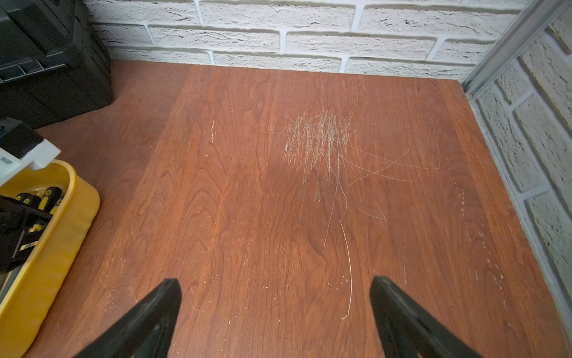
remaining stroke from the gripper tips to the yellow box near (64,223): 5.2in.
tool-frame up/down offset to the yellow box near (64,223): Down: 2.8in.
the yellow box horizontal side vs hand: Left.
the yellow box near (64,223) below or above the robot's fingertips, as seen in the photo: Above.
